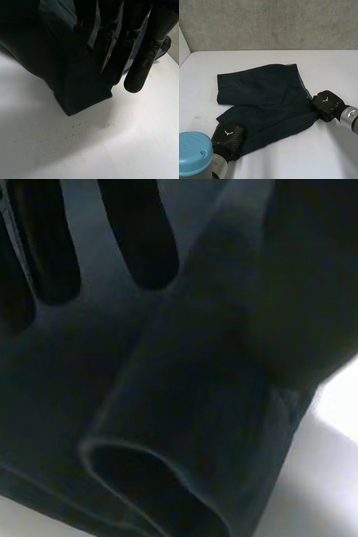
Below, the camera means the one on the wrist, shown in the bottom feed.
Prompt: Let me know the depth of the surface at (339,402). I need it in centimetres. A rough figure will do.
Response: Roughly 27 centimetres

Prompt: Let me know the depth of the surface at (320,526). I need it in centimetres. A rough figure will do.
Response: Roughly 24 centimetres

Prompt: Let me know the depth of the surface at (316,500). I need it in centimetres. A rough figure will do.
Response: Roughly 24 centimetres

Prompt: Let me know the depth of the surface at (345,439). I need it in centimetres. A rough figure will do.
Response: Roughly 26 centimetres

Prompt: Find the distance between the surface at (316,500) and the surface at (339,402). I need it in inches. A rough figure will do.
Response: Roughly 2 inches

